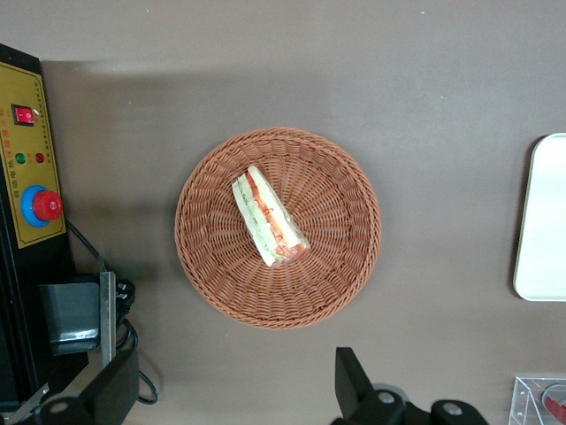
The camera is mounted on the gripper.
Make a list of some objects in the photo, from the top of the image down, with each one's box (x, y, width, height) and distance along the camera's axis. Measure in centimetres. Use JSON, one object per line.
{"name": "black yellow control box", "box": [0, 44, 88, 368], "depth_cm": 44.6}
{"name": "brown wicker basket", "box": [175, 128, 206, 200], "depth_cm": 51.2}
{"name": "white rectangular tray", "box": [514, 134, 52, 167], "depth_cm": 54.2}
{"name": "wrapped sandwich", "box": [232, 166, 78, 101], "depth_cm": 44.8}
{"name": "clear plastic box", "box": [509, 376, 57, 49], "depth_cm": 58.1}

